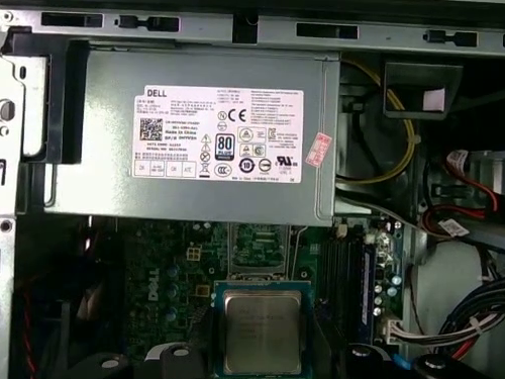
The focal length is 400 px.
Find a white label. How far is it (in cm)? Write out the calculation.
Pixel: (194, 133)
Opposite edges: (133, 131), (301, 136)
Apparent span = √((301 - 133)² + (136 - 131)²) = 168 px
Real span ≈ 7.7 cm
Depth = focal length · real span / apparent span = 400 · 7.7 / 168 = 18.3 cm
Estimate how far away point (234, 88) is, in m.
0.184
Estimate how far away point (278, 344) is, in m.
0.150
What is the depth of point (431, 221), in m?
0.301
